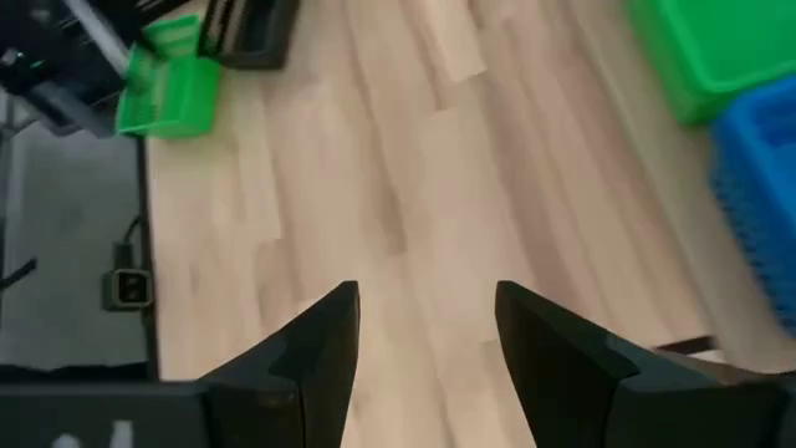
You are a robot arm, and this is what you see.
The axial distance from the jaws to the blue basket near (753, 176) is 5.6 centimeters.
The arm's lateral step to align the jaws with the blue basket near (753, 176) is 12.7 centimeters right.
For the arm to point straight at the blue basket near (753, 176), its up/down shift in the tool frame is 2.0 centimeters up.
